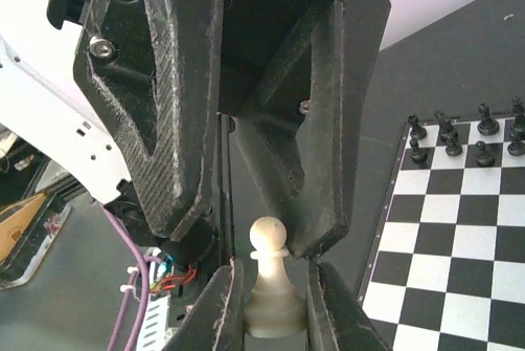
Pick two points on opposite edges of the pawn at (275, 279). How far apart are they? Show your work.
Physical size ≈ 2.6 cm
Endpoints: (275, 218), (275, 337)
Size in pixels = 337 - 218 = 119 px
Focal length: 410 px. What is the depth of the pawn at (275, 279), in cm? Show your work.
Depth = focal length · physical size / size in pixels = 410 · 2.6 / 119 = 9.0 cm
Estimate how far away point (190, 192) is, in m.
0.075
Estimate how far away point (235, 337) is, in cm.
7.3
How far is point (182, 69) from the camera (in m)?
0.080
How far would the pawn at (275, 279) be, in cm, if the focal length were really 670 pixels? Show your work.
Depth = focal length · physical size / size in pixels = 670 · 2.6 / 119 = 14.6 cm
